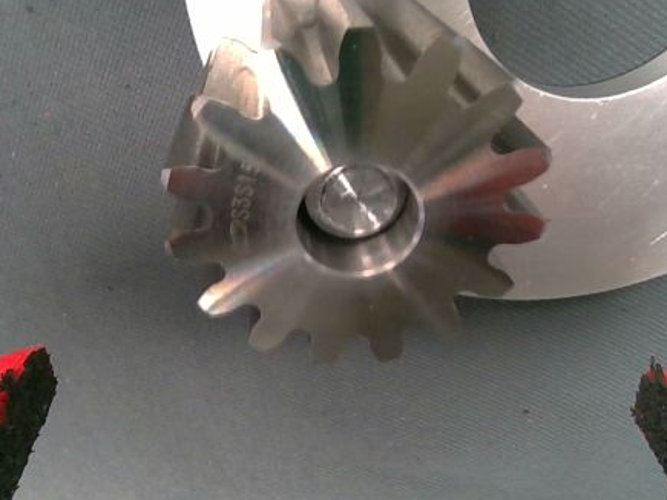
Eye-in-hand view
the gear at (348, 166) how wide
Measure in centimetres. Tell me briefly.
The gear at (348, 166) measures 5.3 centimetres across.
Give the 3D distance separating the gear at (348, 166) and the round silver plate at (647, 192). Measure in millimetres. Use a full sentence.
As the crow flies, the gear at (348, 166) to the round silver plate at (647, 192) is 73 millimetres.
